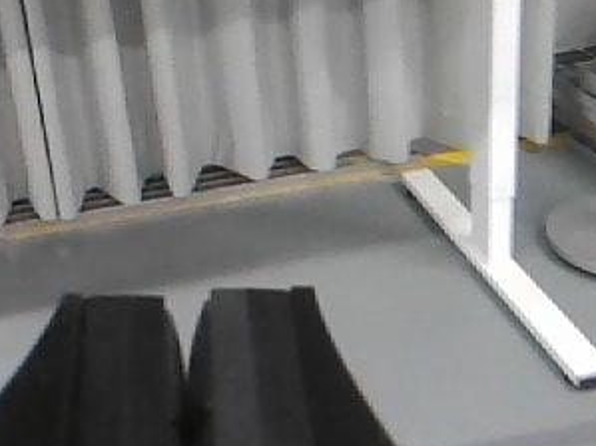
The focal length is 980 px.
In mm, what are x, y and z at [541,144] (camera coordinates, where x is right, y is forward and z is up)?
(522, 2203, 174)

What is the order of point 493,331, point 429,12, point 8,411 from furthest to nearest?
point 429,12 > point 493,331 > point 8,411

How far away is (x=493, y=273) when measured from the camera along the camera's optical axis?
69.54 inches

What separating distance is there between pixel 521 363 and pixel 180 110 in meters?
0.791

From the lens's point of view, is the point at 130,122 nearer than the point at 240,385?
No

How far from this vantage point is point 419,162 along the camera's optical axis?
2148 millimetres

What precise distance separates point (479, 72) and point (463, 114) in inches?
21.03

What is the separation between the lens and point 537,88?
2.144 meters

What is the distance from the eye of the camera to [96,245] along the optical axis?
1.926m

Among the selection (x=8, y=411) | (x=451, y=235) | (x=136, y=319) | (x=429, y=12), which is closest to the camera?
(x=8, y=411)

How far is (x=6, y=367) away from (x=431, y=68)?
3.546ft

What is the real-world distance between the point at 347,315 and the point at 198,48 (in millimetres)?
608

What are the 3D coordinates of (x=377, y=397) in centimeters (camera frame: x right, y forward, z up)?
(11.4, 152.2, -25.5)

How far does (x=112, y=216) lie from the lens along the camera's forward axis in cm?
200.0

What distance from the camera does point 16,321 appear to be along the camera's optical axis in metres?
1.727

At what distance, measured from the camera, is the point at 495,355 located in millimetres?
1614

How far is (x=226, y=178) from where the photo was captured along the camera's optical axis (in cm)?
208.7

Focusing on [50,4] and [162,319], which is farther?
[50,4]

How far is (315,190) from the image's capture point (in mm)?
2082

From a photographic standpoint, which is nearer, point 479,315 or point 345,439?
point 345,439

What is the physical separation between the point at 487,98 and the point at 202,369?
62.11 inches

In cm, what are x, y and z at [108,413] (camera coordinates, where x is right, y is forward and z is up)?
(-1.8, 9.7, -1.8)

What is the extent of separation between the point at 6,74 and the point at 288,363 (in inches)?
71.47
